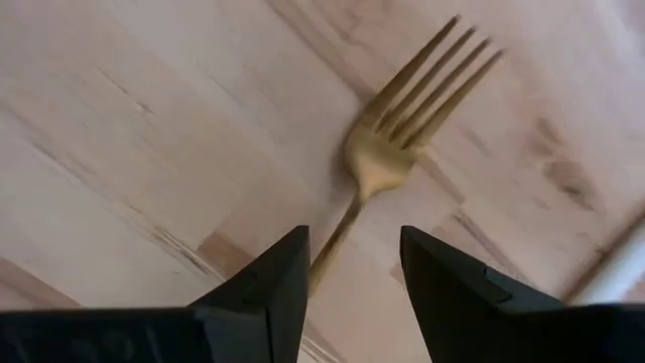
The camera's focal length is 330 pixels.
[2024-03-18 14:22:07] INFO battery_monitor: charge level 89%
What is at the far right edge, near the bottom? It is a pale, whitish object that is blurry and only partly in view.
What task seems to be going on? Picking up a utensil
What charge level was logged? 89%
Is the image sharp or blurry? The image is somewhat soft and blurry, especially toward the edges.
Estimate the depth separation of pixel (621,27) relative to pixel (42,33). Report lengths in inches. Use a full sentence. Seen from the camera, pixel (621,27) lies further off than pixel (42,33) by about 1.0 inches.
Give me the range from the camera to pixel (33,24). Report lengths in inches. Use a full sentence. In this image, the depth of pixel (33,24) is roughly 3.9 inches.
